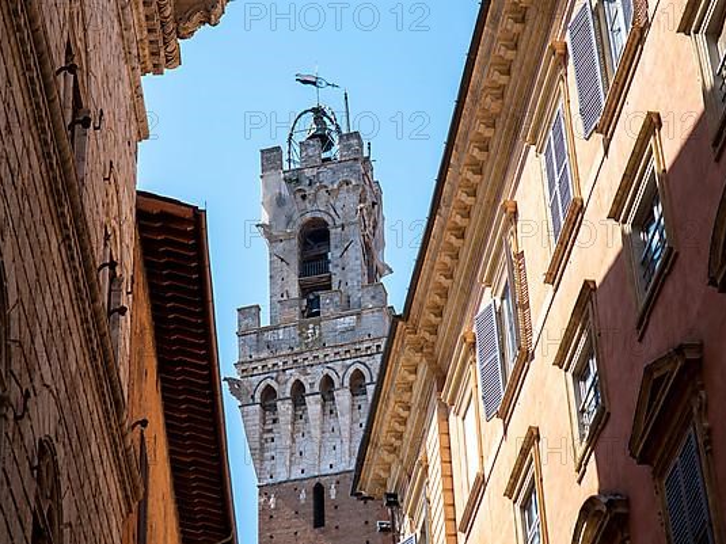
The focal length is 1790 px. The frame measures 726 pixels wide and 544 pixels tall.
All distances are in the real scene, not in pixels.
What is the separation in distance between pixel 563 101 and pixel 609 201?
230cm

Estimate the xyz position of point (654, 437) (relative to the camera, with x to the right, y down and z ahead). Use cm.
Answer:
(228, 129, 1398)

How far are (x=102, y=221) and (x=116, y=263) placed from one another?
711 millimetres

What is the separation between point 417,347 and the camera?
956 inches

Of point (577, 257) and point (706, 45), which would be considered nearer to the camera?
point (706, 45)

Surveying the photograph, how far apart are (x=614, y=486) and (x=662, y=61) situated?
3.67 meters

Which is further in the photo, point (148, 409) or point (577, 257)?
point (148, 409)

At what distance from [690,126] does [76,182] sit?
16.3 feet

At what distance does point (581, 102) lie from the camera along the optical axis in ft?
56.6

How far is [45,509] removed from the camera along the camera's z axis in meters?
13.4

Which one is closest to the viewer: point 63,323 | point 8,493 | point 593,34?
point 8,493

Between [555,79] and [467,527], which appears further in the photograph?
[467,527]

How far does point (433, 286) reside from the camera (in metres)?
23.3

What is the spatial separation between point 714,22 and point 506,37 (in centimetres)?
583

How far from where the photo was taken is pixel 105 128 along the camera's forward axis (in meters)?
18.2

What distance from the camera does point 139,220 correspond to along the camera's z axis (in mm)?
22758

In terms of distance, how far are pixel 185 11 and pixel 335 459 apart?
53.1m

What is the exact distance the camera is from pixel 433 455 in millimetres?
24477

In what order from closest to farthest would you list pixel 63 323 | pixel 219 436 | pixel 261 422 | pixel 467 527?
pixel 63 323 → pixel 467 527 → pixel 219 436 → pixel 261 422

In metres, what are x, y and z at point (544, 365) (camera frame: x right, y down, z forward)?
(1.88, 0.97, 18.53)

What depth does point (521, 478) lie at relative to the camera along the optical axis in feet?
63.4

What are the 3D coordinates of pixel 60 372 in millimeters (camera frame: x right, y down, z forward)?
(-2382, 791, 14129)

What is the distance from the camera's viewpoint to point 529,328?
760 inches
